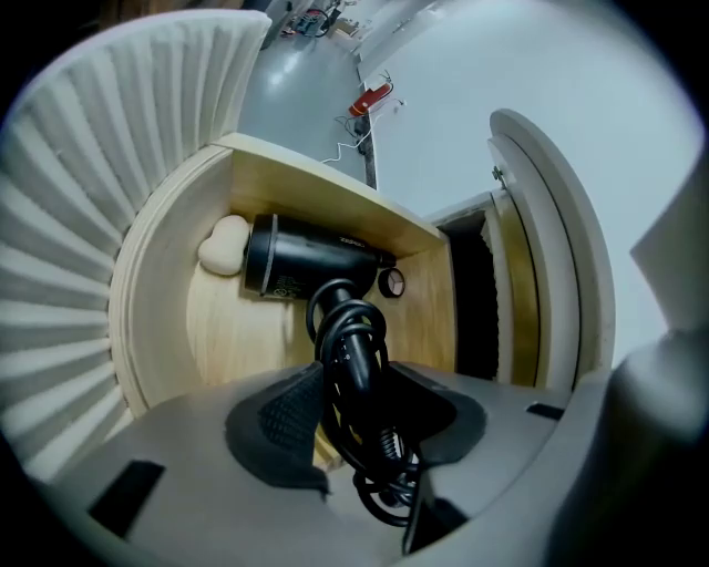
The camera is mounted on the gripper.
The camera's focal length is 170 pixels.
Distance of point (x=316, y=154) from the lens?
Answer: About 85.5 centimeters
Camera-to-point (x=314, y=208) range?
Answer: About 14.5 centimeters
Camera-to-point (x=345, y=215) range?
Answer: About 15.9 centimeters
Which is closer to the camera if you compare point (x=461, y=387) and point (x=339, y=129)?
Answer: Point (x=461, y=387)
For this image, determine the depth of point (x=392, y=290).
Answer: About 26.7 centimeters
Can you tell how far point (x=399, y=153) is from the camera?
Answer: About 85.2 centimeters
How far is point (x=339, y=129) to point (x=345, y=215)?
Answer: About 140.2 centimeters
